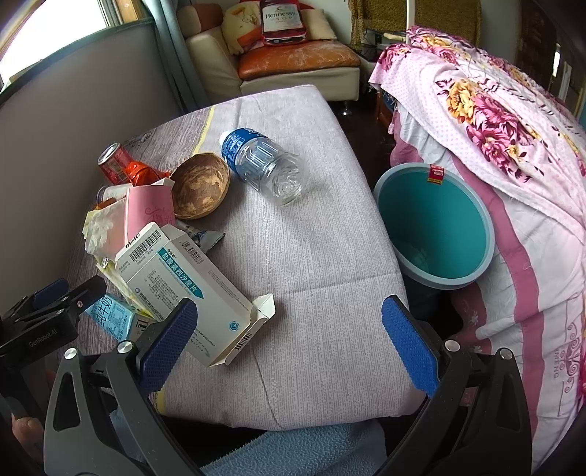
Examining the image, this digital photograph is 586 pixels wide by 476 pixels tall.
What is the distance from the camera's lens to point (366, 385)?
15.9cm

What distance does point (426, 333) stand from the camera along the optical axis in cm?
7.0

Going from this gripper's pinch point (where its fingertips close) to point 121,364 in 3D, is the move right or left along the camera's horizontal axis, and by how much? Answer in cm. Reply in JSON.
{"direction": "left", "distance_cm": 5.8}

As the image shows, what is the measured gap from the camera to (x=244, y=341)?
18.2cm

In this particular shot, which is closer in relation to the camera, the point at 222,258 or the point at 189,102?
the point at 222,258

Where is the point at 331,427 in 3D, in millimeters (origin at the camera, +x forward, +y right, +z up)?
(153, 40, -181)

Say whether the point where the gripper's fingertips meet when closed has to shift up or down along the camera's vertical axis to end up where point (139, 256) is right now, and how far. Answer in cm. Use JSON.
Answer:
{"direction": "up", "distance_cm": 2.0}

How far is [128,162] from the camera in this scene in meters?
0.312

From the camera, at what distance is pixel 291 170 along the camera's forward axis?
25.4cm

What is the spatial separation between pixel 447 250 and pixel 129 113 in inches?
43.59

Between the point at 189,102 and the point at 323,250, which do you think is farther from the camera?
the point at 189,102

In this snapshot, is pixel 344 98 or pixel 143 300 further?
pixel 344 98

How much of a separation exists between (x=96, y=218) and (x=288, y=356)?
0.267 metres

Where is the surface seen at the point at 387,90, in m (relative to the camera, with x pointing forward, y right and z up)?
(0.557, 0.312, 0.462)

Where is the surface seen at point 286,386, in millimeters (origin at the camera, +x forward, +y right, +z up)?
(169, -3, -133)

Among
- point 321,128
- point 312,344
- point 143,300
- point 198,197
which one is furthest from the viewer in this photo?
point 321,128

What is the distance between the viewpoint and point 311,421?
0.490 feet

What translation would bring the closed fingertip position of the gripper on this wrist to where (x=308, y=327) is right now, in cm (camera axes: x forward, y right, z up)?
(6.7, 1.7, -4.8)

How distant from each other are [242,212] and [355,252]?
14.6 centimetres

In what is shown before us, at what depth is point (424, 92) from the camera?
1.342 feet

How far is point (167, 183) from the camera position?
0.267m

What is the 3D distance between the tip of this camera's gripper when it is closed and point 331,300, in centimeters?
9.1

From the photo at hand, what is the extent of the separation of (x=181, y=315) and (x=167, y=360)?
0.022 m

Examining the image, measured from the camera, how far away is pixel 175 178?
0.954 ft

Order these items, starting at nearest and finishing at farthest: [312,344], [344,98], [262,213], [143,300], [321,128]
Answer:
[143,300]
[312,344]
[262,213]
[321,128]
[344,98]

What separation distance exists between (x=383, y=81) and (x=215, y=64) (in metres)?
0.787

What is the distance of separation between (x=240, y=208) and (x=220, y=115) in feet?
0.945
